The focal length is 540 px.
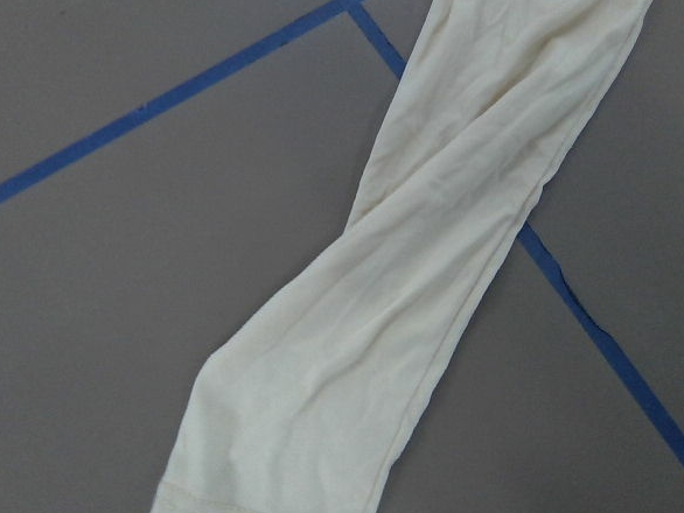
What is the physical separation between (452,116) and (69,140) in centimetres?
20.7

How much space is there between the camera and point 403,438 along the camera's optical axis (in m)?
0.26

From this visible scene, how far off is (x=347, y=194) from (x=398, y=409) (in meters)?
0.11

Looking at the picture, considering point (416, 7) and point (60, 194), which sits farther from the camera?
point (416, 7)

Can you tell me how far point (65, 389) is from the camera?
26.3 cm

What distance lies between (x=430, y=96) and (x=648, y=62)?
0.433 feet

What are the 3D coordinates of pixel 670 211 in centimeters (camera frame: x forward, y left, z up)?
(29.5, -17.8, 2.4)

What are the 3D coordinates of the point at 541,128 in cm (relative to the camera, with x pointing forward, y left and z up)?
(29.2, -10.7, 6.9)

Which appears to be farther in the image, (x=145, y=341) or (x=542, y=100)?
(x=542, y=100)

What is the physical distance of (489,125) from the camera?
287 mm

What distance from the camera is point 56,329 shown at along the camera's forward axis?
0.27 meters

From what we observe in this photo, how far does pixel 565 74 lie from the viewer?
29.6cm

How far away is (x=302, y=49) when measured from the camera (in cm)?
30.6

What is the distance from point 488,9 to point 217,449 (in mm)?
276

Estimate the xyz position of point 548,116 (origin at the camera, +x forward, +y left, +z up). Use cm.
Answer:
(29.3, -11.1, 7.6)

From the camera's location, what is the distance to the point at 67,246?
0.911 feet

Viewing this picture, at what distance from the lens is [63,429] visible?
0.852 ft

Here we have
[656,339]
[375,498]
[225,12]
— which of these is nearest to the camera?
[375,498]

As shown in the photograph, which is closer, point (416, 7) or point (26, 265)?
point (26, 265)

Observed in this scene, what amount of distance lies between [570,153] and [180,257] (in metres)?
0.22

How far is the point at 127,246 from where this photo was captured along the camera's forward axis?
279mm

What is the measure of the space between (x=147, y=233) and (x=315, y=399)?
12.1 centimetres

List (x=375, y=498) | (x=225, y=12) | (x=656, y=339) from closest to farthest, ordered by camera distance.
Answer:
(x=375, y=498), (x=656, y=339), (x=225, y=12)
